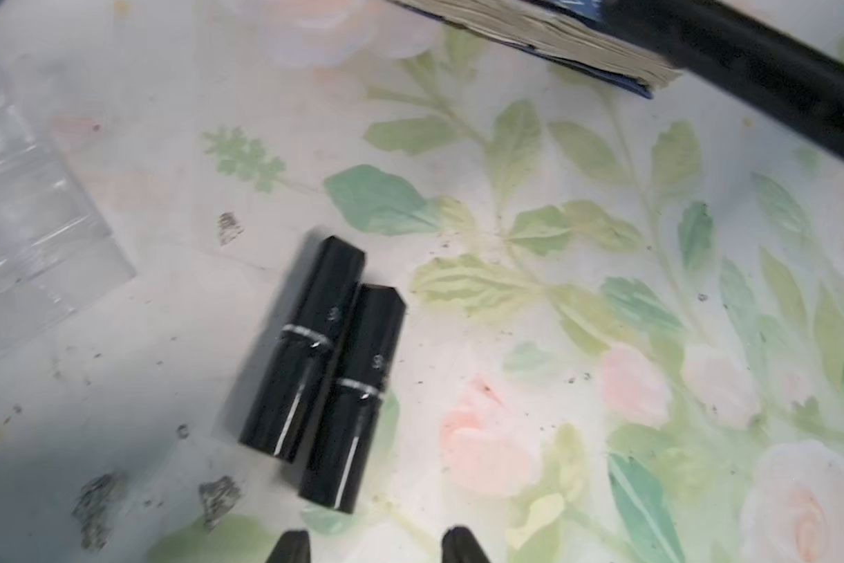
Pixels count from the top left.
Grasp planning: width of the tall black lipstick @ (310,336)?
0.8 in
Please report the distance between the lens and the tall black lipstick @ (310,336).
[A] 6.4 in [B] 9.2 in
[A] 6.4 in
